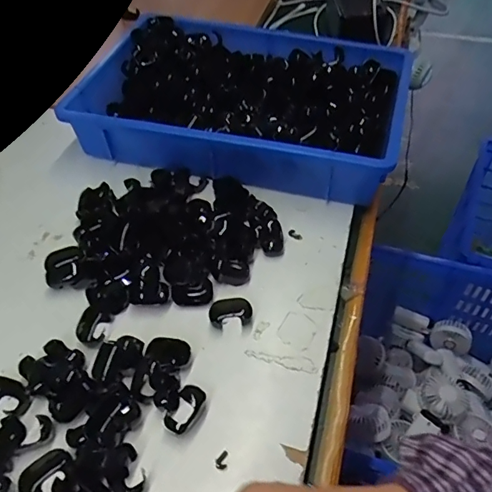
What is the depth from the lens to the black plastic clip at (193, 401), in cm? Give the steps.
Opposite edges: (198, 386), (171, 432)
True span across the view ~ 4.6 cm
Span in pixels = sqrt((198 - 171)**2 + (432 - 386)**2) = 53 px
Focal length ~ 460 px
Distance from the camera = focal length * true span / span in pixels = 460 * 4.6 / 53 = 39.9 cm
